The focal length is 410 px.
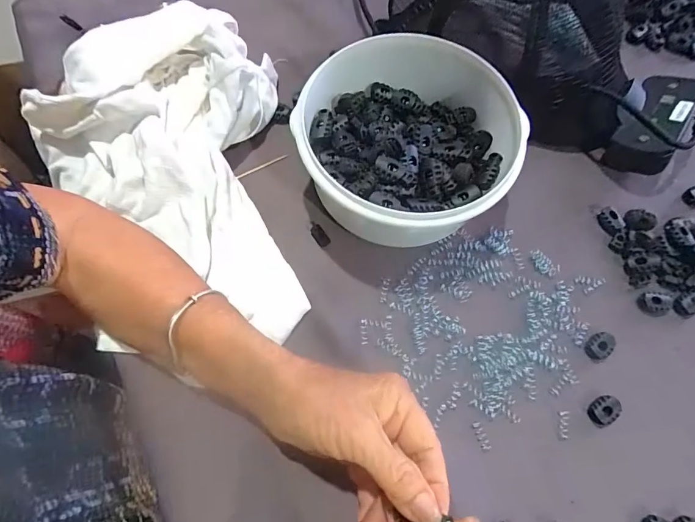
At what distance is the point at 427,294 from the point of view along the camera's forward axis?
32.0 cm

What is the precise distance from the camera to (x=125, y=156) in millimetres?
327

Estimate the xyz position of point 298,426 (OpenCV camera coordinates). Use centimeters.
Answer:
(-2.7, 9.3, 22.6)

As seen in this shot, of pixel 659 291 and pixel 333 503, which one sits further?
pixel 659 291

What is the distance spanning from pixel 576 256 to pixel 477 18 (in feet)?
0.875

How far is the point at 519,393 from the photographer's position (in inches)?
11.63

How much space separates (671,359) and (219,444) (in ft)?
1.122

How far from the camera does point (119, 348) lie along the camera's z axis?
0.298 meters

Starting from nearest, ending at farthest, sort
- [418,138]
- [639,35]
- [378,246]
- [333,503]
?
[333,503] → [418,138] → [378,246] → [639,35]

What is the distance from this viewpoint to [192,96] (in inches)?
13.47

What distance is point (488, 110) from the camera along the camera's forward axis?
0.327m

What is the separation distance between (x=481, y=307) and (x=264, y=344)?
171mm

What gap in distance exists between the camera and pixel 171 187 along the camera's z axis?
0.317 meters

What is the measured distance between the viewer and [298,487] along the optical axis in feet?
0.900

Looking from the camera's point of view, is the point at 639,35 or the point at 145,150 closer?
the point at 145,150

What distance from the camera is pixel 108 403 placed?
28.1 cm

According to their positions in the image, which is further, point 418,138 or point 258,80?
point 258,80

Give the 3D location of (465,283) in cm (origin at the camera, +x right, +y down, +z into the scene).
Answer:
(9.5, 1.8, 32.5)

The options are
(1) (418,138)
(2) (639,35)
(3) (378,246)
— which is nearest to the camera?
(1) (418,138)

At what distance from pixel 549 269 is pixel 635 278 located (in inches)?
2.77

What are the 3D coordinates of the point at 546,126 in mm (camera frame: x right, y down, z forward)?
(177, -120, 361)

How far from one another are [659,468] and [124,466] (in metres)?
0.367

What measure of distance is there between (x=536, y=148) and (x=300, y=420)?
1.016 ft
